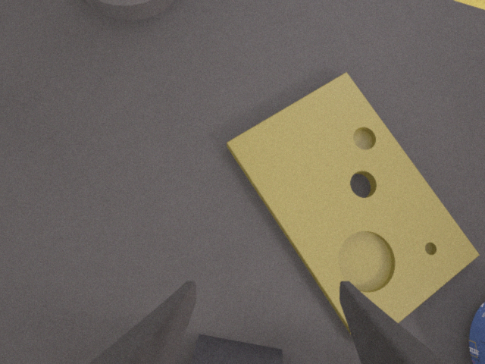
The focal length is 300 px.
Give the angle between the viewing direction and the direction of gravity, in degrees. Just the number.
11

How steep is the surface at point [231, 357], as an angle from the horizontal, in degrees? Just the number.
64

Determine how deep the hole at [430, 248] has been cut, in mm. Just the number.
6

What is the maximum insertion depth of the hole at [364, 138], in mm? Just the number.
7

